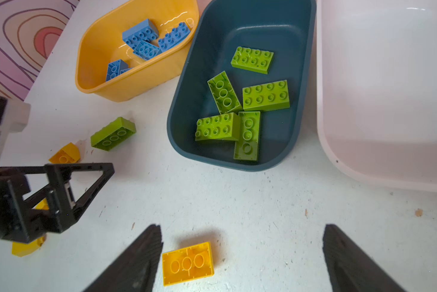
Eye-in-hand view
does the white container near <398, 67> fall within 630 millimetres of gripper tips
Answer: Yes.
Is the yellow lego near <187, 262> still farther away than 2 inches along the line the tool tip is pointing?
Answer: Yes.
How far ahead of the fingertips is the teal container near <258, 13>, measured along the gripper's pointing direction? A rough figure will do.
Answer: Roughly 30 centimetres.
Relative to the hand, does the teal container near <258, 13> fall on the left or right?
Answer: Right.
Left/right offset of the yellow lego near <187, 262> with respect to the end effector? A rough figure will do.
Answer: Left 6 centimetres.
